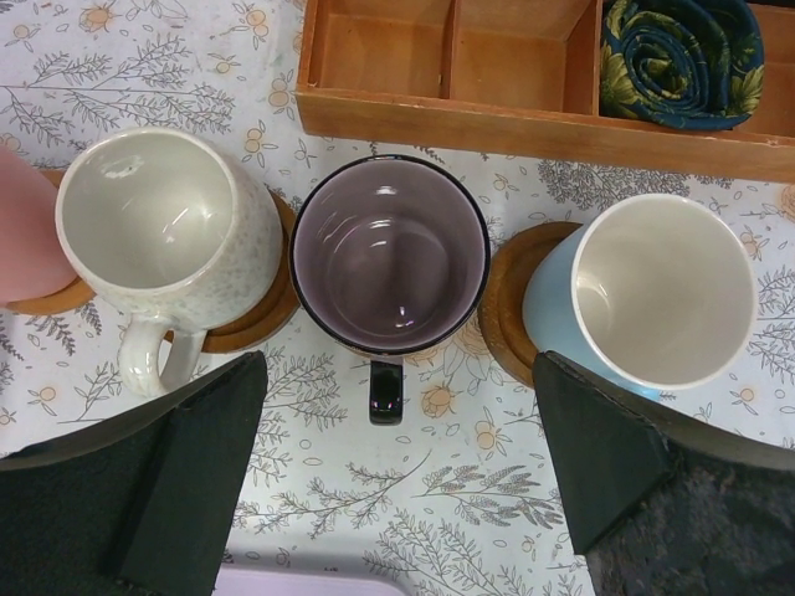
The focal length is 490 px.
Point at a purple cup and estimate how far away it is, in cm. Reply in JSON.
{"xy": [389, 255], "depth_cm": 29.6}
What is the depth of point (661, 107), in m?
0.280
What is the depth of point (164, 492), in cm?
8.6
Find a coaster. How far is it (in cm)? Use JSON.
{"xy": [255, 322], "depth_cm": 28.7}
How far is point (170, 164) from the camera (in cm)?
23.7
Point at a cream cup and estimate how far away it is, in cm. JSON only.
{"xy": [162, 224], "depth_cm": 27.3}
